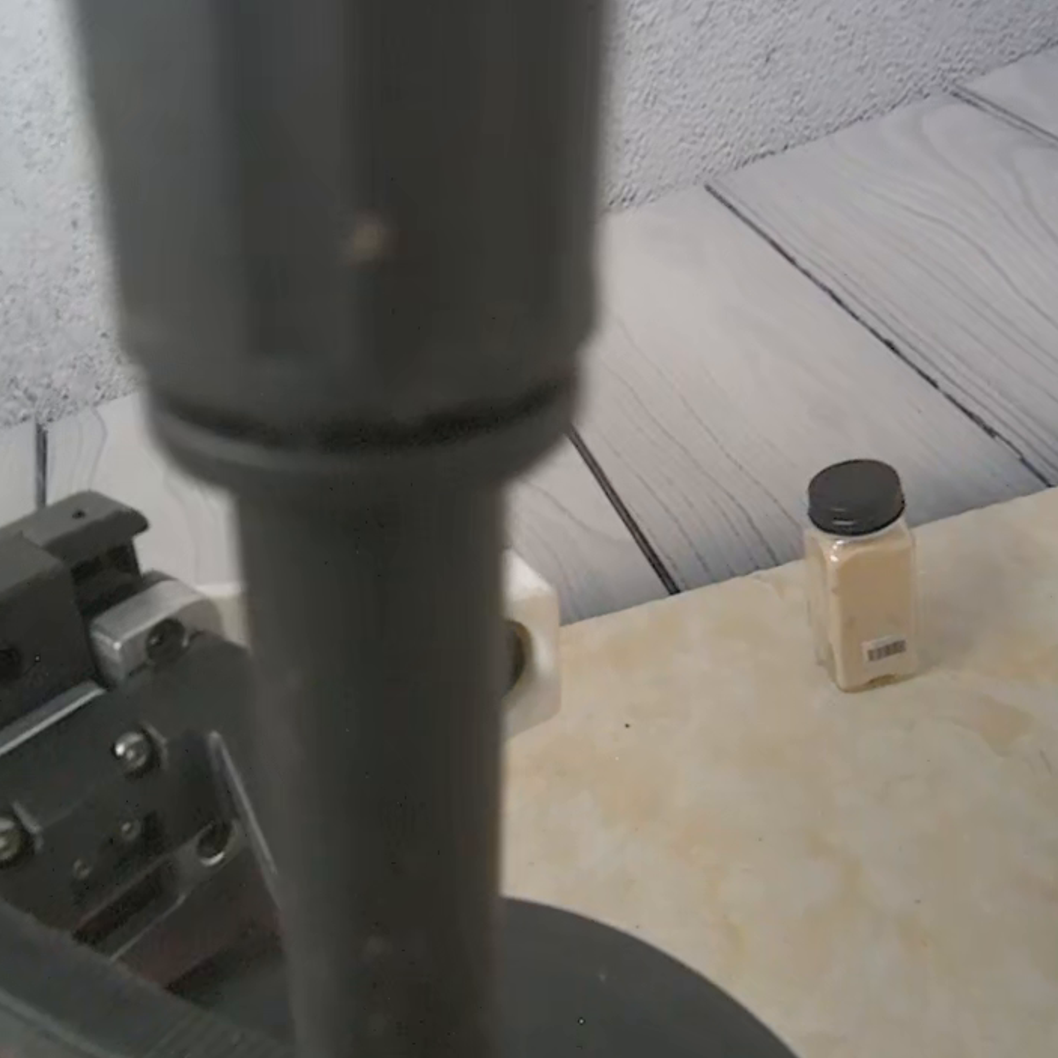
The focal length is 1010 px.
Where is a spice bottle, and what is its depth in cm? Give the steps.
Pixel: (858, 542)
Endpoints: (856, 459), (862, 686)
Size in pixels = √((862 - 856)² + (686 - 459)²) = 227 px
Physical size ≈ 11.2 cm
Depth = focal length × physical size / size in pixels = 1010 × 11.2 / 227 = 49.8 cm
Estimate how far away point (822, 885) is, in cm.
44.8
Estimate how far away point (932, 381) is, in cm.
58.9
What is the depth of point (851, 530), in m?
0.483
